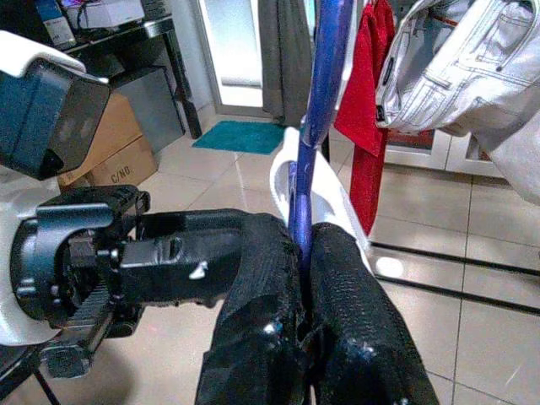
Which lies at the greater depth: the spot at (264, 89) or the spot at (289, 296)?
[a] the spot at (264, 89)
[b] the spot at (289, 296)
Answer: a
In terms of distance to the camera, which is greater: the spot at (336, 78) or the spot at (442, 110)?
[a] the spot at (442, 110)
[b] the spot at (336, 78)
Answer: a
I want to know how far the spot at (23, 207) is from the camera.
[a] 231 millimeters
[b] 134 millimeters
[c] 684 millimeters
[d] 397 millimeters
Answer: b
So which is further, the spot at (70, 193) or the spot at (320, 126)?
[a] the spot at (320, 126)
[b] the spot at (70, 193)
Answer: b
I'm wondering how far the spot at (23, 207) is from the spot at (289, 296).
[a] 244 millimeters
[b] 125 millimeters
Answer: b
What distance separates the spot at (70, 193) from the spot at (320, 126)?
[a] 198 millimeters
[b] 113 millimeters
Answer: b
